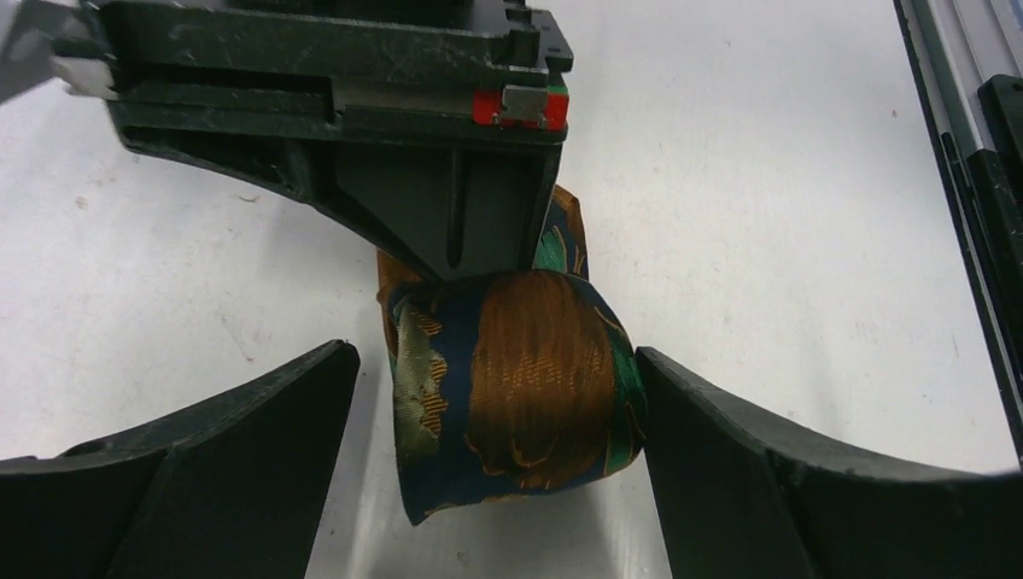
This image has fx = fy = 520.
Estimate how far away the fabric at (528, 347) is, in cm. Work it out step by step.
Physical span ≈ 5.7 cm
Edge pixels: (393, 382), (619, 324)
Span in the image = √((619 − 393)² + (382 − 324)²) = 233 px
Depth = focal length × physical span / span in the image = 520 × 5.7 / 233 = 12.7 cm
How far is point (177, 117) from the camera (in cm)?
10.5
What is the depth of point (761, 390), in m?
0.198
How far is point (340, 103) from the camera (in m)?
0.104
